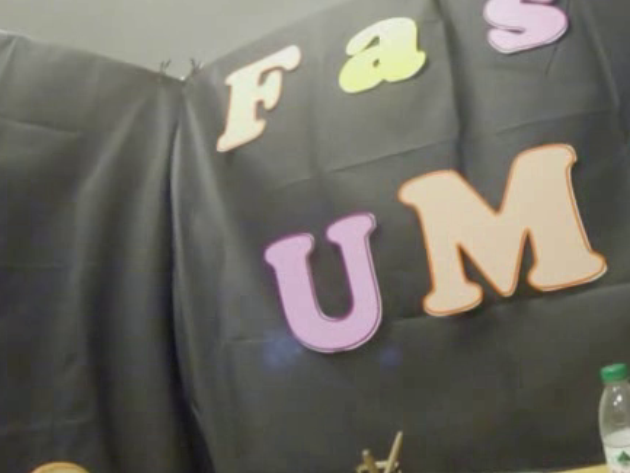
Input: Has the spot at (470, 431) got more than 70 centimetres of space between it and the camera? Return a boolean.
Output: true
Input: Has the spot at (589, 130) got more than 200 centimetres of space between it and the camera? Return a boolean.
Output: false
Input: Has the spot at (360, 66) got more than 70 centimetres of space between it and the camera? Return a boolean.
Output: true
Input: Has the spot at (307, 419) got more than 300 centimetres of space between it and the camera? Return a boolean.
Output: false
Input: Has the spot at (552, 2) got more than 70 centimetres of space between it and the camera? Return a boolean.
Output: true
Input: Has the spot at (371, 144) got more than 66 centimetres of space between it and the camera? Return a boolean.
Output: true
